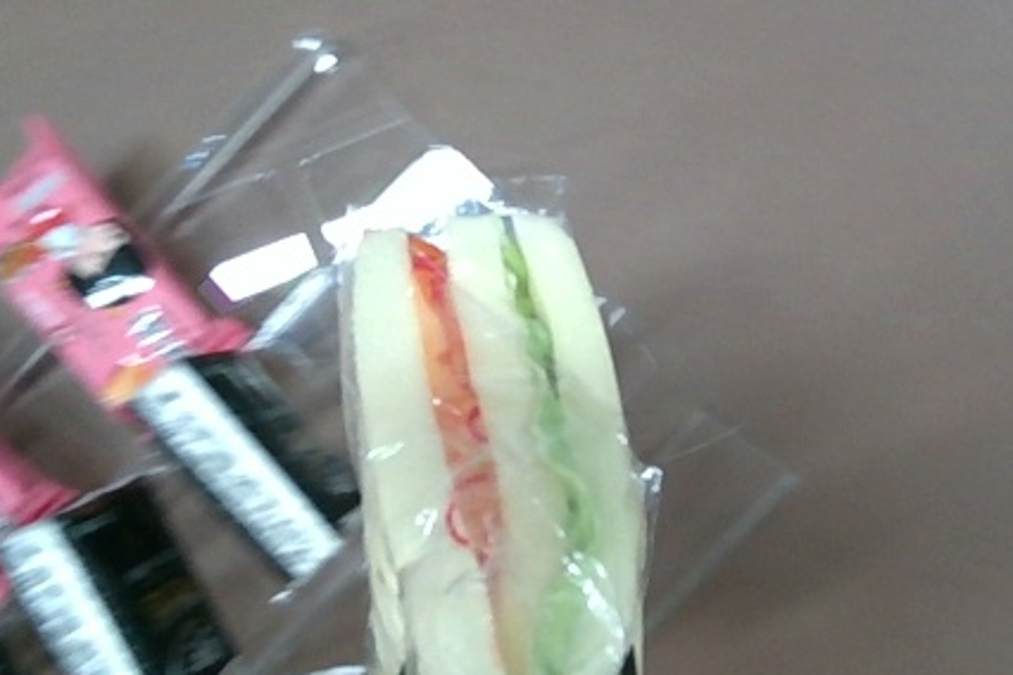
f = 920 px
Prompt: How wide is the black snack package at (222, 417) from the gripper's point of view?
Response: 37 millimeters

